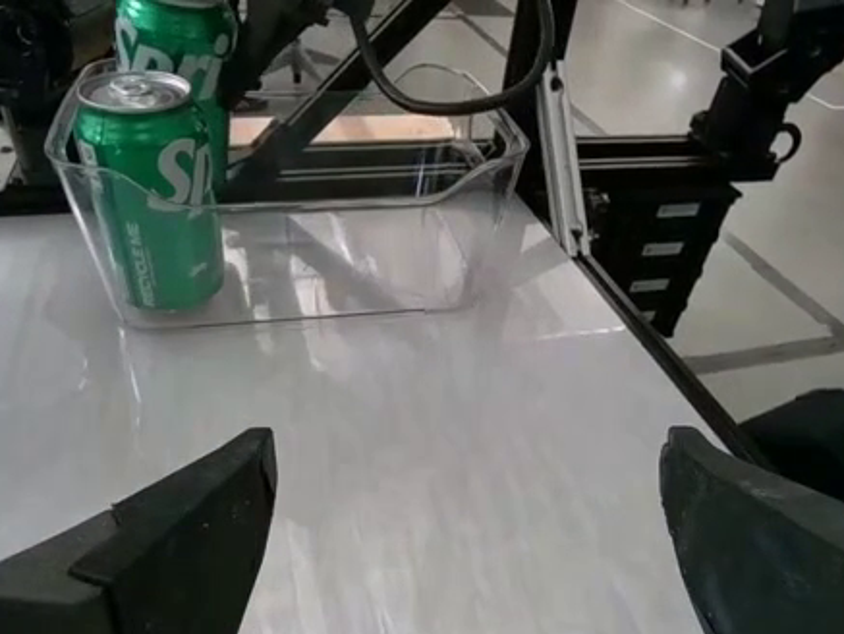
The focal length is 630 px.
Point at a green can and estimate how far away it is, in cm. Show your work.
Location: (141, 134)
Endpoints: (124, 75), (189, 307)
Size in pixels = √((189 − 124)² + (307 − 75)²) = 241 px
Physical size ≈ 12.4 cm
Distance from the camera = focal length × physical size ÷ size in pixels = 630 × 12.4 ÷ 241 = 32.4 cm
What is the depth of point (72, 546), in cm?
6.6
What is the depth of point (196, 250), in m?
0.338
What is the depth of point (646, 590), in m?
0.270
